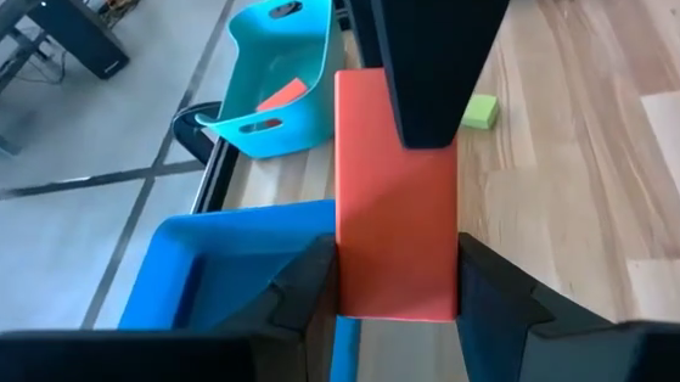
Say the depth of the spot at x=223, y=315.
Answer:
Maybe 36.3 cm.
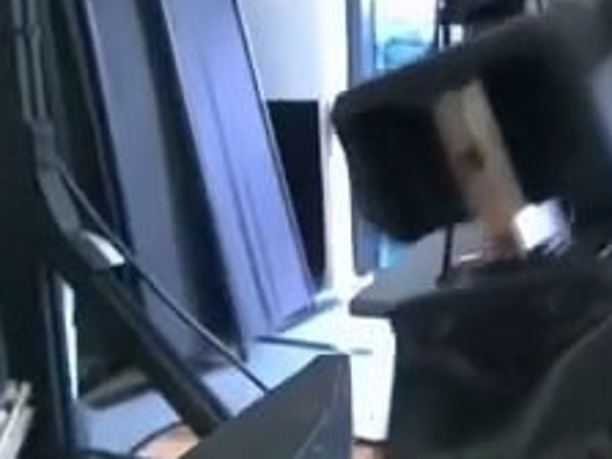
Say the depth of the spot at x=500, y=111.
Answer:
Maybe 18.4 cm.
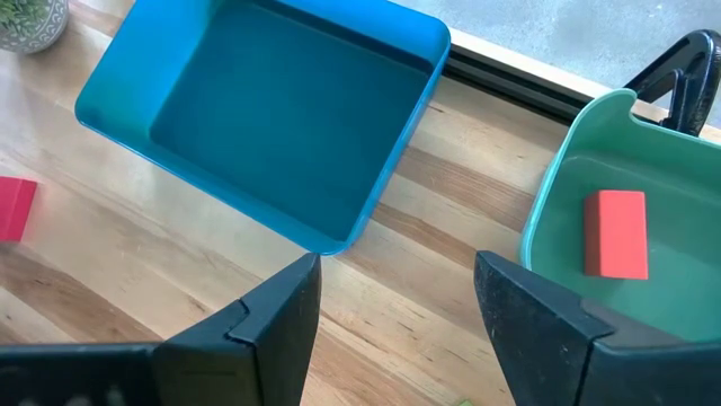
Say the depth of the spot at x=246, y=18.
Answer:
Maybe 35.4 cm.
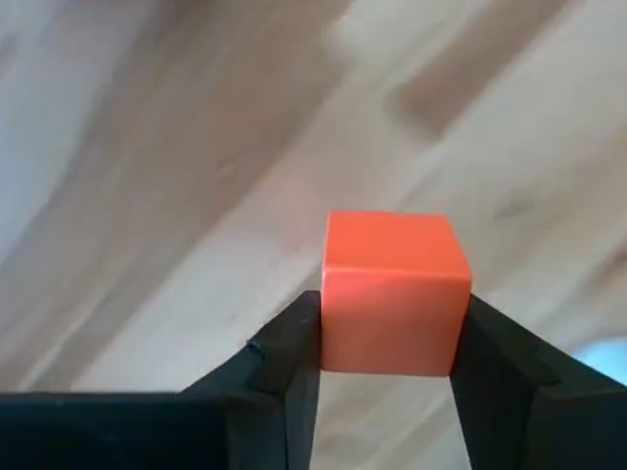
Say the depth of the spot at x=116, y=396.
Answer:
Maybe 3.7 cm.
